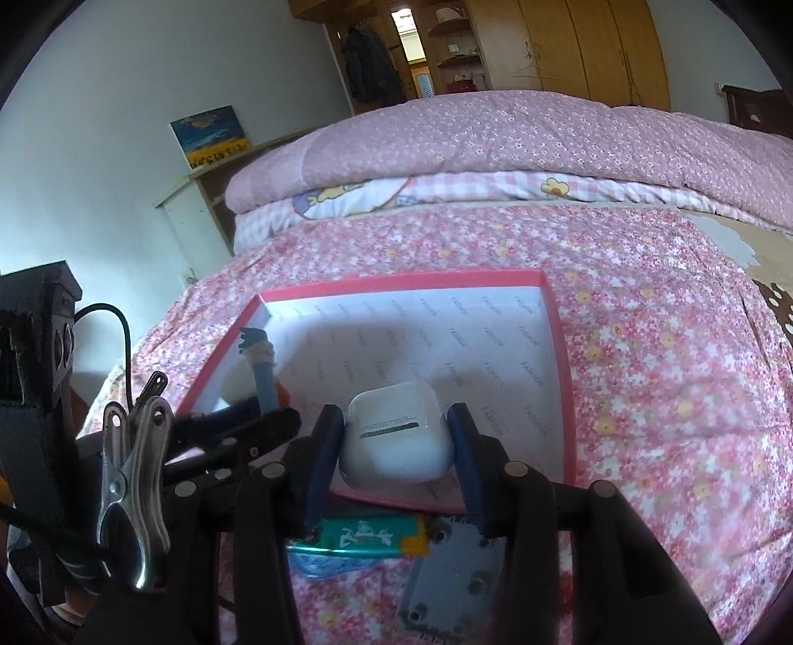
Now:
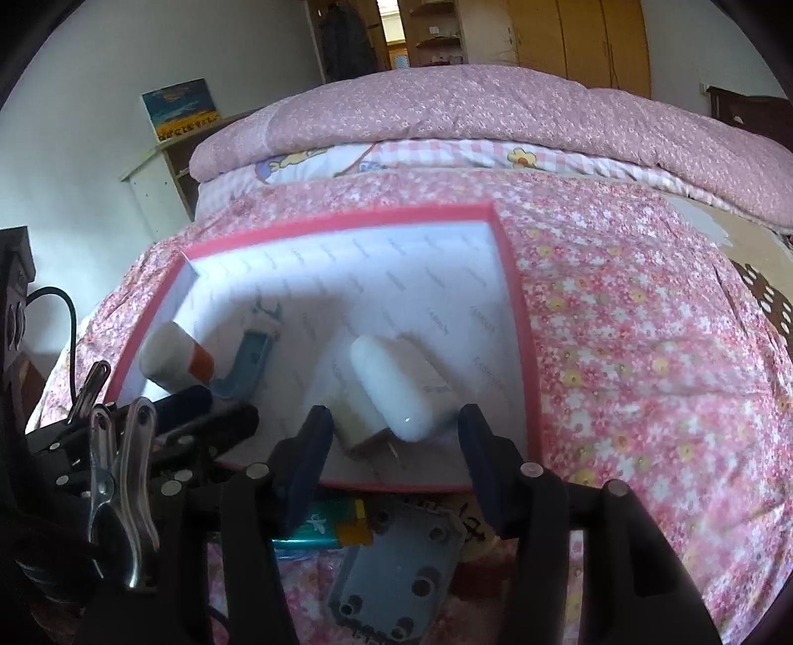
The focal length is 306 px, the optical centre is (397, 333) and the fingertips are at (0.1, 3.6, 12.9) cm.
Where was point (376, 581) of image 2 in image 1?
[438, 588]
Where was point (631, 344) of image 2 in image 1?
[659, 389]
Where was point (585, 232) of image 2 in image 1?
[620, 271]
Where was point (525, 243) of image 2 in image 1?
[564, 289]
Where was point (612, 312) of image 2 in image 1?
[644, 359]
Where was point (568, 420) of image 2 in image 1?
[600, 466]
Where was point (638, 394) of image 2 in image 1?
[663, 439]
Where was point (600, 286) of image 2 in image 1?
[634, 333]
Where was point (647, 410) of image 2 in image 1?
[669, 454]
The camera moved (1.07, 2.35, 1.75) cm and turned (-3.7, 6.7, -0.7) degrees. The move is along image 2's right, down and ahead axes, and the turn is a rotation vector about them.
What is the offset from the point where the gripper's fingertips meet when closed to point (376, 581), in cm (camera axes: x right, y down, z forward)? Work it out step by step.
In image 1: (438, 588)
Lens distortion: too large to triangulate
Estimated depth ≈ 8.9 cm
Right of the camera ≈ -0.8 cm
Down from the camera ≈ 9.6 cm
Offset = (right, down, depth) − fingertips = (-0.8, 9.6, 8.9) − (0.1, 3.6, 12.9) = (-0.9, 6.0, -4.0) cm
Is that point where the fingertips would close? no
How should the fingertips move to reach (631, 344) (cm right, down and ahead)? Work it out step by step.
In image 1: (659, 389)
Lens distortion: too large to triangulate
Estimated depth ≈ 15.3 cm
Right of the camera ≈ 15.0 cm
Down from the camera ≈ 0.7 cm
Offset = (right, down, depth) − fingertips = (15.0, 0.7, 15.3) − (0.1, 3.6, 12.9) = (14.9, -2.9, 2.4) cm
Is that point where the fingertips would close? no
